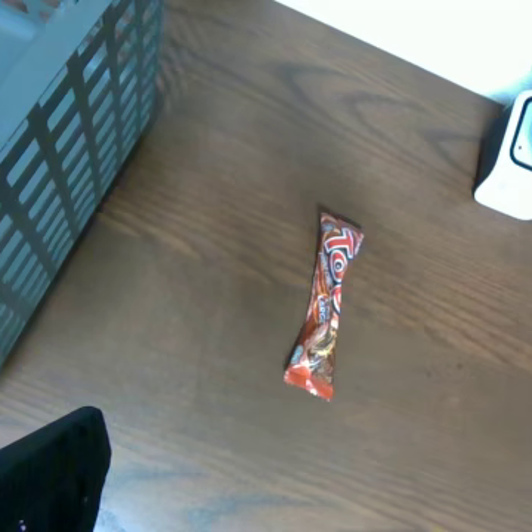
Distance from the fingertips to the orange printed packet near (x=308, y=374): 366 mm.
